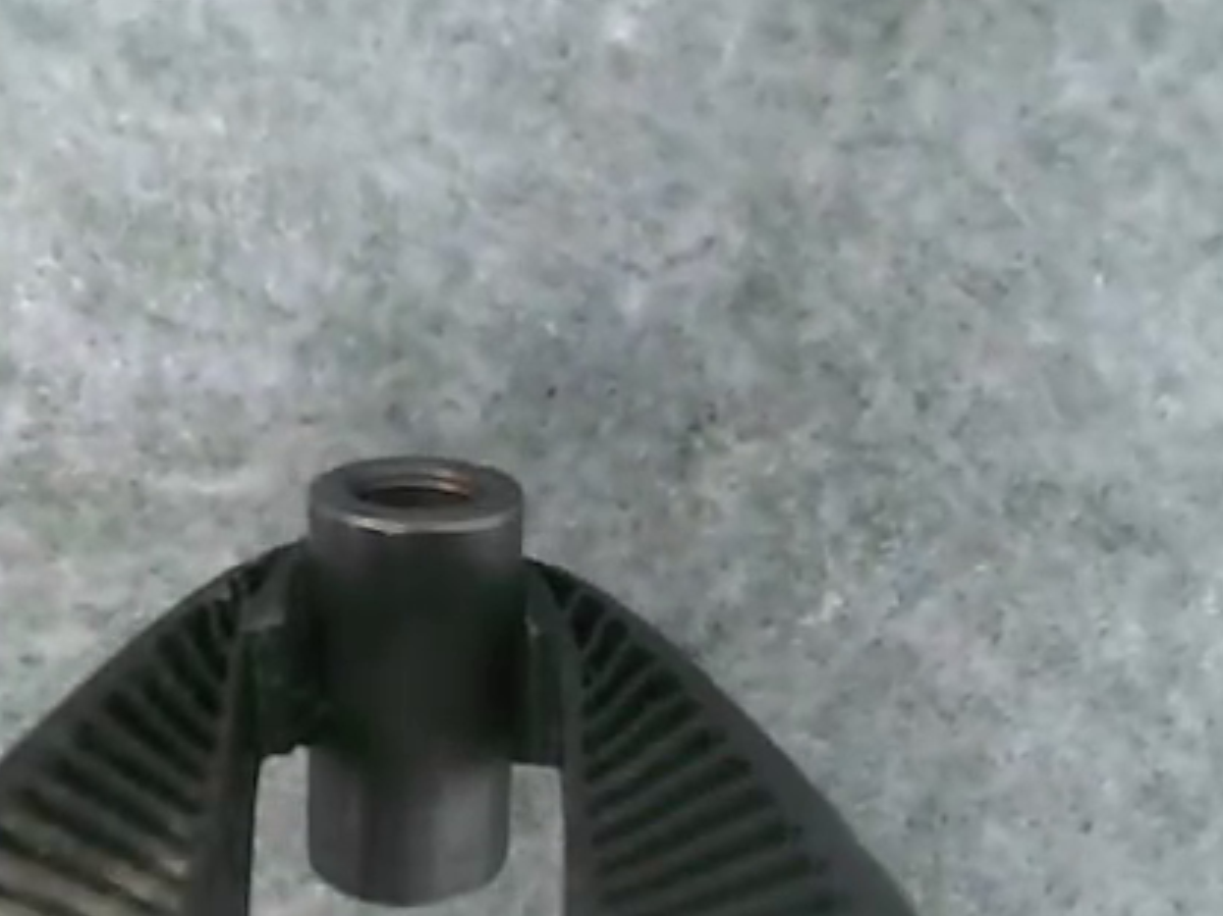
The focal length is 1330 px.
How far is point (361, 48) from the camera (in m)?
0.136
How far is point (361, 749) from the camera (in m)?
0.116
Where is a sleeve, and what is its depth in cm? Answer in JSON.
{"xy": [411, 714], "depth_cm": 11.5}
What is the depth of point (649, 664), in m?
0.112
